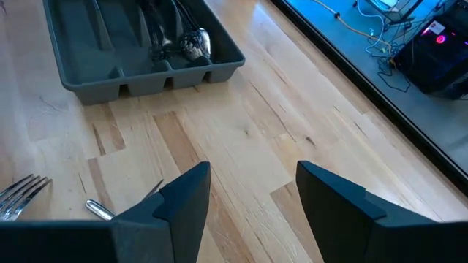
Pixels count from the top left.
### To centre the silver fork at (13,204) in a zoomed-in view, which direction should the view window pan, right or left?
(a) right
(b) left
(b)

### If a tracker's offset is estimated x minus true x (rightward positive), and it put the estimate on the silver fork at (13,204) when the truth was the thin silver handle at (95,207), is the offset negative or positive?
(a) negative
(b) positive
(a)

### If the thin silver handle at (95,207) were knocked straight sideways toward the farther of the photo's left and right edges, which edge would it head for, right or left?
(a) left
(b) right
(b)

